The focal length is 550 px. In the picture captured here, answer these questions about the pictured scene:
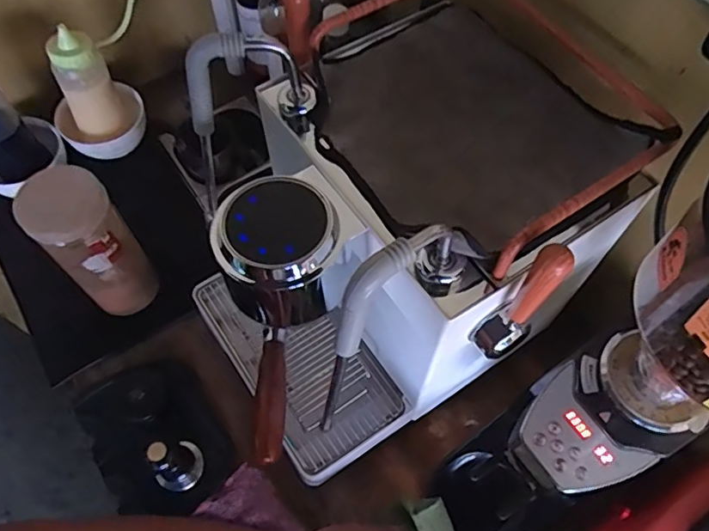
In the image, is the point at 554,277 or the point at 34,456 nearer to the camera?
the point at 554,277

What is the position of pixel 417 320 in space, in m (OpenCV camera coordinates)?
(0.070, 0.062, 0.597)

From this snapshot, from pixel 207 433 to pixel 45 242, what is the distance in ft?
0.915

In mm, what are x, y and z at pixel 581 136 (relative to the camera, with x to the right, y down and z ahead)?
(197, -111, 477)

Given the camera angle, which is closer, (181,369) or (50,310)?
(181,369)

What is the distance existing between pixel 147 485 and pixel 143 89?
661 mm

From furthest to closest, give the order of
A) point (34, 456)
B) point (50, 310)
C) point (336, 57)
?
1. point (34, 456)
2. point (50, 310)
3. point (336, 57)

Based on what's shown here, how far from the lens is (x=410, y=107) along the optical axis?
49.6 centimetres

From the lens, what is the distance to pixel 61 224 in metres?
0.568

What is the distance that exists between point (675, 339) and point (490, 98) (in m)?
0.272

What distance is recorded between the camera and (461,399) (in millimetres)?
693

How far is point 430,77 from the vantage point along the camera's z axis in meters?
0.509

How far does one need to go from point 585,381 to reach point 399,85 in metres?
0.309

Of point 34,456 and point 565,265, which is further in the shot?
point 34,456

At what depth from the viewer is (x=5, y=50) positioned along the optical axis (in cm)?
77.0

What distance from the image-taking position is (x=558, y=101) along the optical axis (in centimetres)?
49.0

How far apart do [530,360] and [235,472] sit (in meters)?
0.387

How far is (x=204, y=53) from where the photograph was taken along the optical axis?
0.438m

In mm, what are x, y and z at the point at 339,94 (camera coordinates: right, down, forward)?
(-13, -152, 499)

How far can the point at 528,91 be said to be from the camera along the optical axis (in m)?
0.495

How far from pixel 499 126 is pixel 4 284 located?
1.007m

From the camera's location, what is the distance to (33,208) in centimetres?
57.2

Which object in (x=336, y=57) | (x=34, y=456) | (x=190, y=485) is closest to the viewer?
(x=336, y=57)
